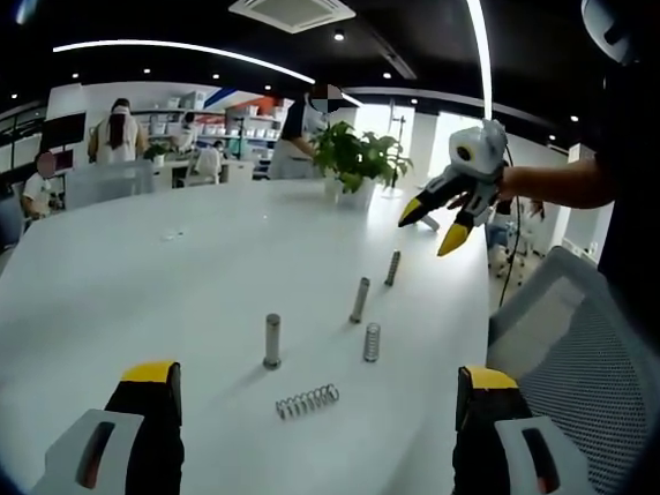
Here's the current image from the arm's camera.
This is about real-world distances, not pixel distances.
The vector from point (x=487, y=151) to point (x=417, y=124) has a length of 215 inches.
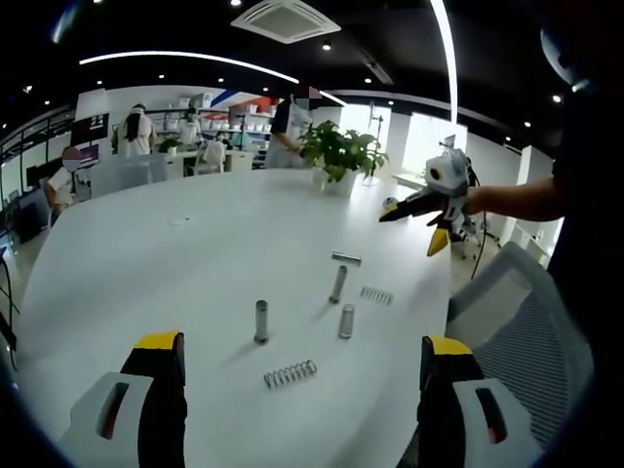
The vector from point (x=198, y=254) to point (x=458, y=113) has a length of 224 inches.
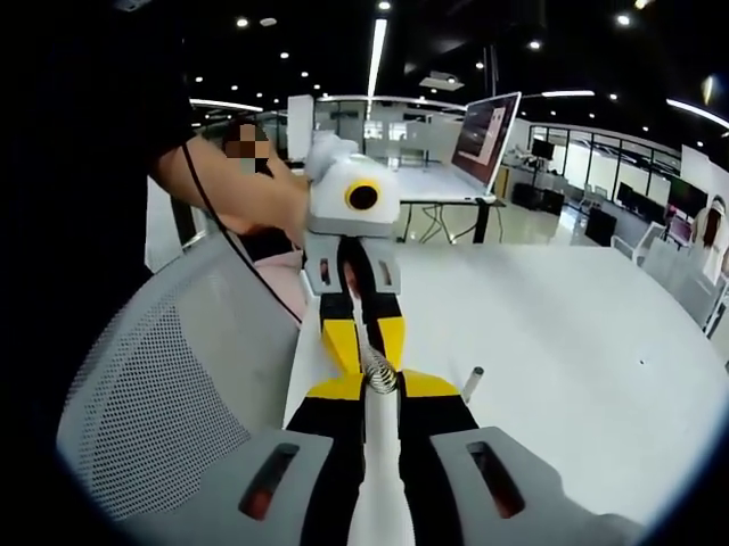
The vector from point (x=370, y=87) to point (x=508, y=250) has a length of 211 inches.
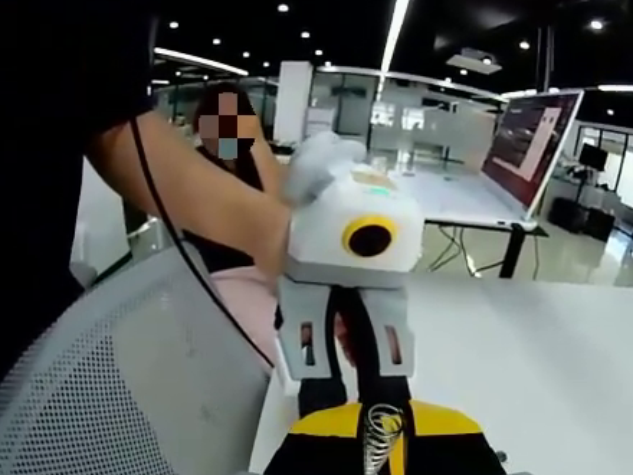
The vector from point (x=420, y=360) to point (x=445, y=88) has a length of 216 inches.
